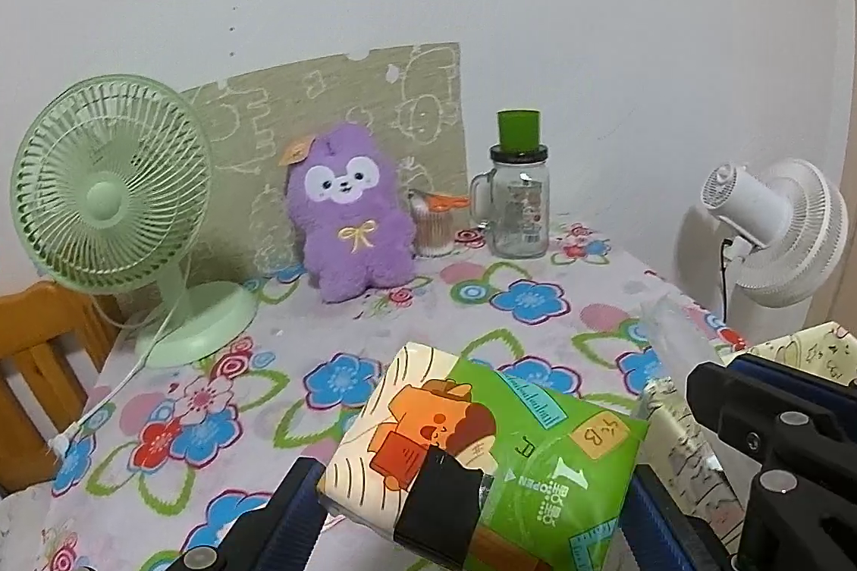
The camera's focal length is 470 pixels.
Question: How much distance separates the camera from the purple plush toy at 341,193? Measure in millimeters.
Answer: 513 mm.

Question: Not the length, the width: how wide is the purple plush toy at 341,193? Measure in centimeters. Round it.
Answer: 13 cm.

